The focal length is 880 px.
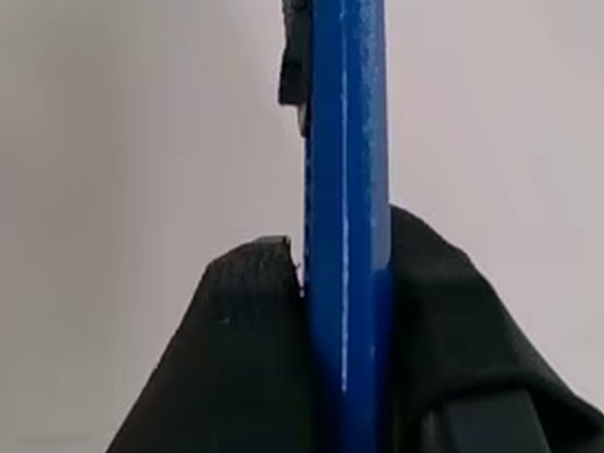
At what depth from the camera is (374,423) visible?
0.07 m

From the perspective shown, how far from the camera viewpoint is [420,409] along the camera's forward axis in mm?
62

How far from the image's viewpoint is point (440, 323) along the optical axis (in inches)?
2.73

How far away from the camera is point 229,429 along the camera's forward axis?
61mm

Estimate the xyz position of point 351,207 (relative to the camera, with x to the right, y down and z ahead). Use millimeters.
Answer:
(4, -2, 75)

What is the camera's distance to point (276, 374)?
0.07 metres

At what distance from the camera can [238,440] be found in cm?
6.0

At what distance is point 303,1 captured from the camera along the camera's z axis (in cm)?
9.0

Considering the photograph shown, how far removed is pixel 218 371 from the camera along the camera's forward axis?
66 mm

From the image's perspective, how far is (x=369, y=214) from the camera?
7.5cm
